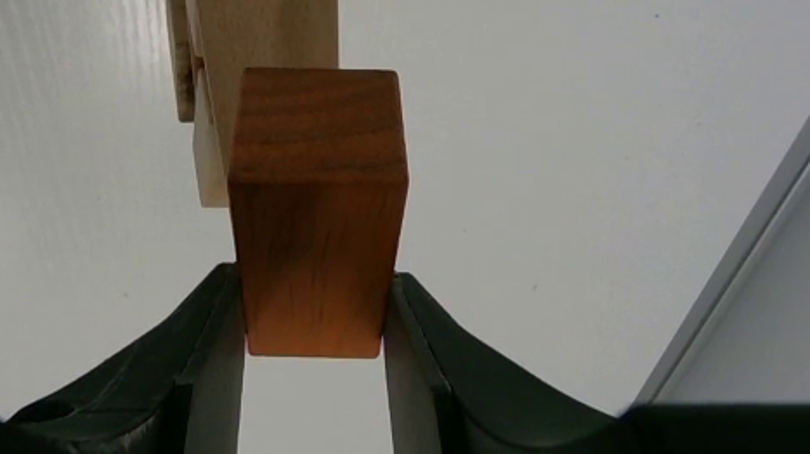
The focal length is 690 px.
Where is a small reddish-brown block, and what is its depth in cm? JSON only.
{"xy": [318, 174], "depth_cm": 11.0}
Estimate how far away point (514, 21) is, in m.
0.299
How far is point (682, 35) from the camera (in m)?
0.325
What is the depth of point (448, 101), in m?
0.320
